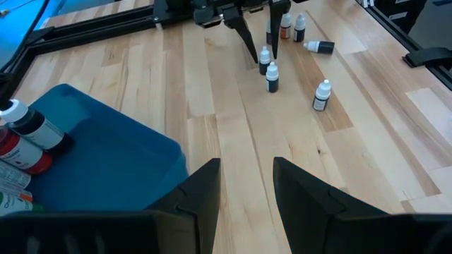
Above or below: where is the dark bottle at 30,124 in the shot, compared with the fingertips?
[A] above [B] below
[A]
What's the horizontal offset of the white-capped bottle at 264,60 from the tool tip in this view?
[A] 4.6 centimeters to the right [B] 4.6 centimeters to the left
[A]
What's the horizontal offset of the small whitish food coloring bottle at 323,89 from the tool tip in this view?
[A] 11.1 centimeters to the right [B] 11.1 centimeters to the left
[A]
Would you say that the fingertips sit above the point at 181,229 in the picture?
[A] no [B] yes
[B]
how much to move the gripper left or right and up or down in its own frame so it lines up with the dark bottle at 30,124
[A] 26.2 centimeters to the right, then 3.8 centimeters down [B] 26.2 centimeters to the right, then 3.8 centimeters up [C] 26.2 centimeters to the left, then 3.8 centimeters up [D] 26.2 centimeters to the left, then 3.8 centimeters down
[D]
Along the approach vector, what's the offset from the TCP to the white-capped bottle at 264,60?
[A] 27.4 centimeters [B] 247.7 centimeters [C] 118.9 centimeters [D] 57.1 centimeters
[A]
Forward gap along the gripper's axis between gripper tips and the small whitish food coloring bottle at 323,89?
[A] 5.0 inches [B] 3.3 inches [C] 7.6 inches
[C]
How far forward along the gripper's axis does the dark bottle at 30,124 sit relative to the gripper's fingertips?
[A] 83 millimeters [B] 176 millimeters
[B]
